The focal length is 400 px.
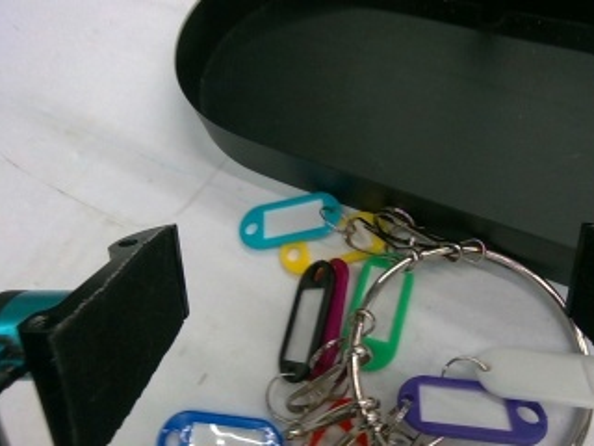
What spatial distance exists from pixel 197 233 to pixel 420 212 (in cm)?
10.3

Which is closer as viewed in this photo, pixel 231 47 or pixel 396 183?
pixel 396 183

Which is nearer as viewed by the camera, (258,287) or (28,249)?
(258,287)

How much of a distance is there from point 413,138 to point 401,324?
92 millimetres

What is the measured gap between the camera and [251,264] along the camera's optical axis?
0.183m

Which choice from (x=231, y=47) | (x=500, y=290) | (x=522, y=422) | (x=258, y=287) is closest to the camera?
(x=522, y=422)

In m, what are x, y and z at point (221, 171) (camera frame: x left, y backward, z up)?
(0.038, -0.209, 0.026)

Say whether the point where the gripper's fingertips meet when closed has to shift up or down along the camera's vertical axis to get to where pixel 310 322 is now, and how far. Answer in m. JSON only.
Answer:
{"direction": "down", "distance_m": 0.033}

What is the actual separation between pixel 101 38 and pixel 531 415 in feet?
1.054

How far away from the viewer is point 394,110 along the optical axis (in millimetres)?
206

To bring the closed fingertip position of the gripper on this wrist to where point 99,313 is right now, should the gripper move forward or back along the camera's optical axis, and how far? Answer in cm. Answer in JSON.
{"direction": "back", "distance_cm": 4.5}

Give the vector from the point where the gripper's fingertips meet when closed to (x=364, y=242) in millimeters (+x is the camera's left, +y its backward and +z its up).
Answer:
(-11, -61, -2)

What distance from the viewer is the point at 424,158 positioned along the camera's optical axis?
189mm

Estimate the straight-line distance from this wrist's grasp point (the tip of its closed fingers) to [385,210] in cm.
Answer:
6.1

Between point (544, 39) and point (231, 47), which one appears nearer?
point (544, 39)

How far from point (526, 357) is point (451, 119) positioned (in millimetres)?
116

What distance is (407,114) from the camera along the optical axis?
203 millimetres

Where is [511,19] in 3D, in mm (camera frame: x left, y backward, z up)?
(-121, -217, 115)

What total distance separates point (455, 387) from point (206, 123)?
15.3 centimetres

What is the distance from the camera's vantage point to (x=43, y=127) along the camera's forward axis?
24.9cm

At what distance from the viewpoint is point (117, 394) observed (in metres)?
0.070

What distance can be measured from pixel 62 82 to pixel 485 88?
25.4 centimetres

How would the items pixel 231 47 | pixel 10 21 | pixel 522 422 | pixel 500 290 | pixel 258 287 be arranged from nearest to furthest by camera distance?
pixel 522 422 < pixel 500 290 < pixel 258 287 < pixel 231 47 < pixel 10 21

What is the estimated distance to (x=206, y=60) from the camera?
24.2 cm

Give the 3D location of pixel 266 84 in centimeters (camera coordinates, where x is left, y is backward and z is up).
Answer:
(1.7, -23.1, 7.8)

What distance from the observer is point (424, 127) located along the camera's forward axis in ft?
0.648

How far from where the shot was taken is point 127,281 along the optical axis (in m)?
0.074
